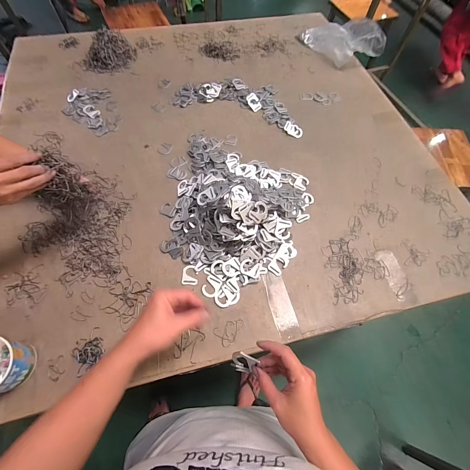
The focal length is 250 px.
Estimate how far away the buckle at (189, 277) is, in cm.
54.8
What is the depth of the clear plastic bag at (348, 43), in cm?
91.5
